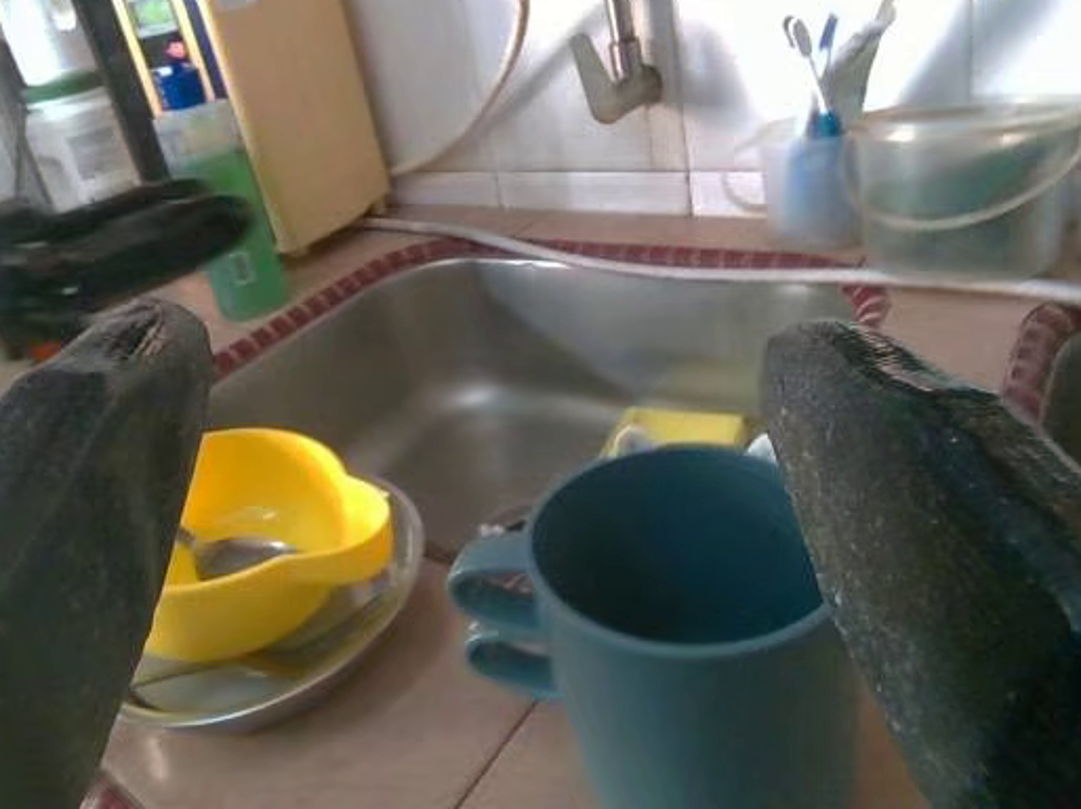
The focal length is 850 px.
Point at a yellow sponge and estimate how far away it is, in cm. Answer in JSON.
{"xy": [644, 425], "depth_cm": 65.2}
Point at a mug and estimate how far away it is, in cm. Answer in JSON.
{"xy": [644, 547], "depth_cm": 26.0}
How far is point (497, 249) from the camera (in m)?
0.735
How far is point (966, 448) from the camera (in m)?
0.066
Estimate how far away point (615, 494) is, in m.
0.257
